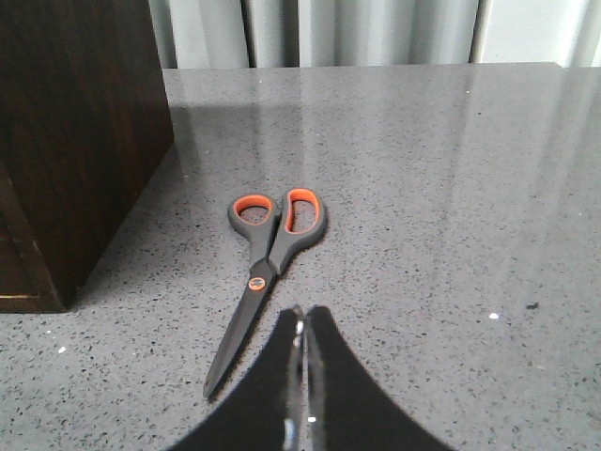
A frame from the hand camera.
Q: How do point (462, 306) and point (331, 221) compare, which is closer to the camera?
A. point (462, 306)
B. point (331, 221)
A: A. point (462, 306)
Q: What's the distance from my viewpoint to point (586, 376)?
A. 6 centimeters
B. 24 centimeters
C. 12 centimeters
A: B. 24 centimeters
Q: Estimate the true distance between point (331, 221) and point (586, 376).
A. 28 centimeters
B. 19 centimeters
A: B. 19 centimeters
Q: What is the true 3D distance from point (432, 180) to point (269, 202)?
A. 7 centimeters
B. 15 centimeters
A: B. 15 centimeters
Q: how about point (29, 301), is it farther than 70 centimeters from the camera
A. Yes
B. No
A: B. No
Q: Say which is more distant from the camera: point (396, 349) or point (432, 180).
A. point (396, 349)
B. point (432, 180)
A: B. point (432, 180)
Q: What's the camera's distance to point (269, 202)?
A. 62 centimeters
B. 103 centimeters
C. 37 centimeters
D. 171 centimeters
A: C. 37 centimeters
